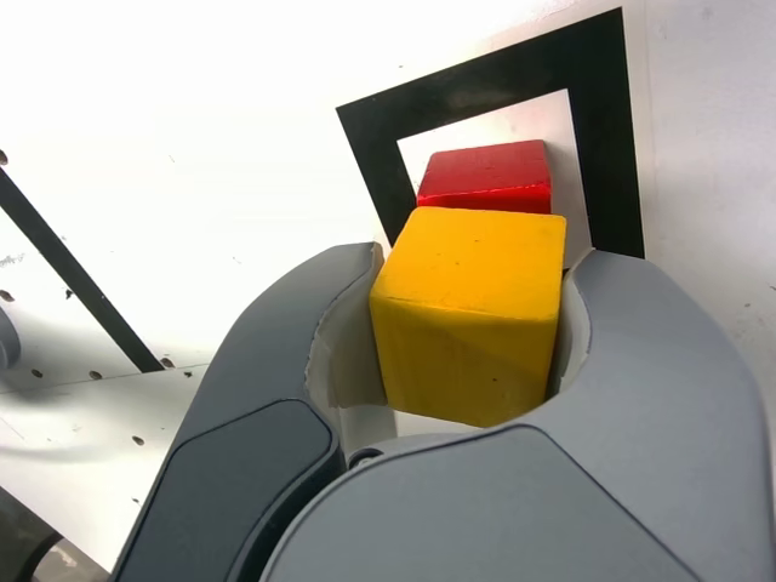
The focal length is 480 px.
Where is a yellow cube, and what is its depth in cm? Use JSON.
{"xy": [469, 314], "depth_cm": 9.6}
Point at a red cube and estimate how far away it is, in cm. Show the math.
Location: (485, 178)
Opposite edges: (425, 169), (551, 177)
Size in the image = sqrt((551 - 425)^2 + (177 - 169)^2) = 126 px
True size ≈ 4.3 cm
Depth = focal length * true size / size in the image = 480 * 4.3 / 126 = 16.4 cm
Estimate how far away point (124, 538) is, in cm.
46.7
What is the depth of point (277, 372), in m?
0.081
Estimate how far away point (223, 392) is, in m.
0.079
